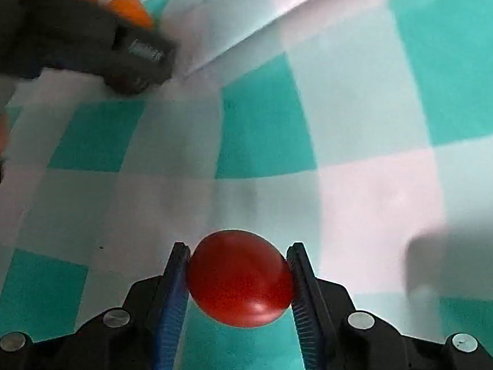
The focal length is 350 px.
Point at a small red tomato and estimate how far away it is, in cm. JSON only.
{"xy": [240, 281], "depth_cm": 9.9}
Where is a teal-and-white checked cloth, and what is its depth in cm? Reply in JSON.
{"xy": [432, 36], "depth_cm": 10.0}
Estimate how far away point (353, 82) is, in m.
0.128
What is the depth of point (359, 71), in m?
0.126
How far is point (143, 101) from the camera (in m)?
0.216
